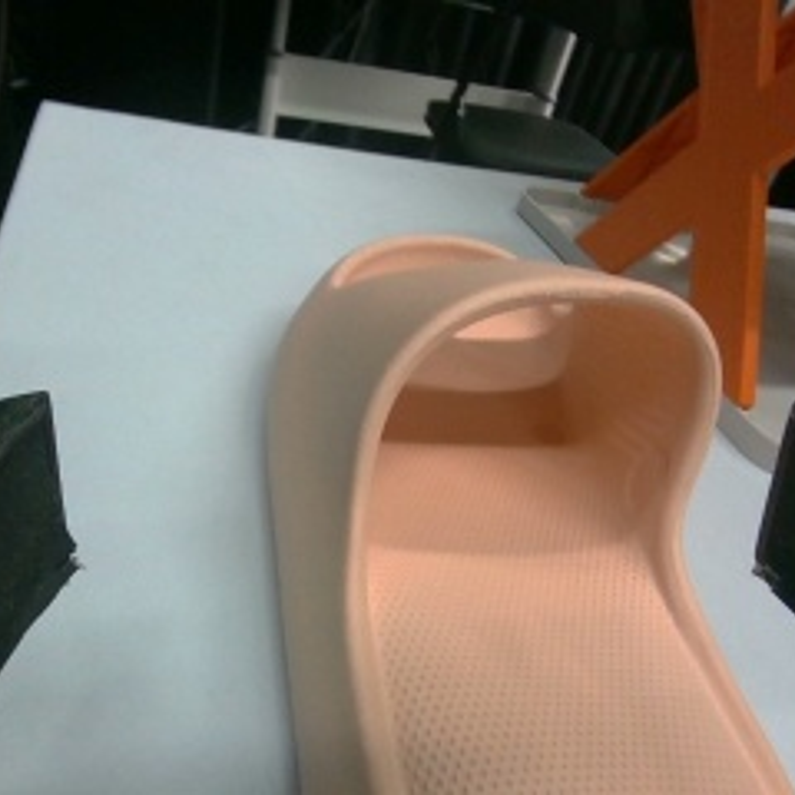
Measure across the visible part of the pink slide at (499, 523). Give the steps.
True size ≈ 11.2 cm
Endpoints: (271, 545), (684, 507)
Size in pixels = √((684 - 271)² + (545 - 507)²) = 415 px
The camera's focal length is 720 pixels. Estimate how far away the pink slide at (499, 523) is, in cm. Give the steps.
Depth = focal length · true size / size in pixels = 720 · 11.2 / 415 = 19.4 cm
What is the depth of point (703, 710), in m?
0.176
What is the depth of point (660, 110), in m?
2.440
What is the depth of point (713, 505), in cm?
24.3
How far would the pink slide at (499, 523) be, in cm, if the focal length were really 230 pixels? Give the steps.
Depth = focal length · true size / size in pixels = 230 · 11.2 / 415 = 6.2 cm
